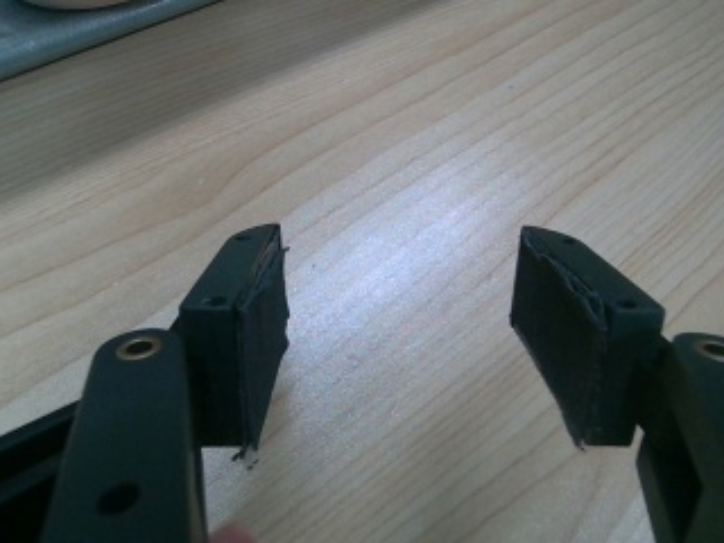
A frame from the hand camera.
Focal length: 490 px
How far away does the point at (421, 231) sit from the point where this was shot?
6.0 inches.
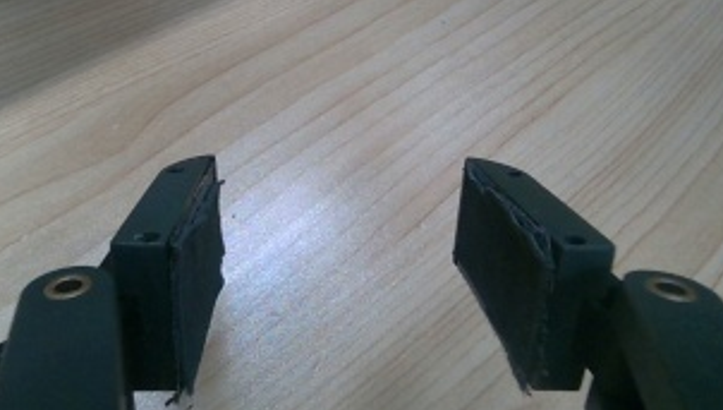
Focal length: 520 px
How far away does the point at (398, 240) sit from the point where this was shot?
5.9 inches.
